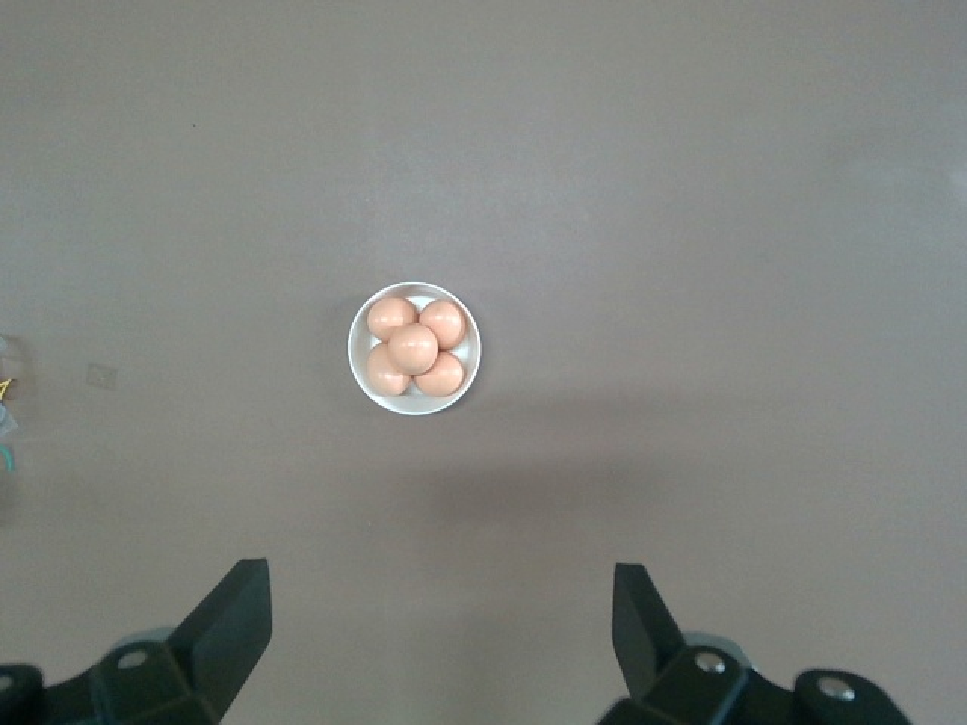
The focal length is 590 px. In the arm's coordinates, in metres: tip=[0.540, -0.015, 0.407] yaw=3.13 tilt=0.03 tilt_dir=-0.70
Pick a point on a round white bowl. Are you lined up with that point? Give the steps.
Round white bowl: at (414, 292)
Spot straight below the gripper: (482, 386)
Offset right in the picture: about -0.061 m
Offset up in the picture: about 0.091 m
Picture right, in the arm's axes = (cos(yaw), sin(yaw)) = (cos(3.13), sin(3.13)) = (-1.000, 0.012)
Picture up, in the arm's axes = (-sin(yaw), cos(yaw)) = (-0.012, -1.000)
Move = offset right * picture right + offset up * picture up = -0.061 * (-1.000, 0.012) + 0.091 * (-0.012, -1.000) = (0.060, -0.092) m
Goal = tip + move = (0.540, -0.015) + (0.060, -0.092) = (0.600, -0.107) m
Distance to move = sqrt(0.060^2 + (-0.092)^2) = 0.110 m
Lined up (within 0.02 m)? 0.110 >= 0.02, so no
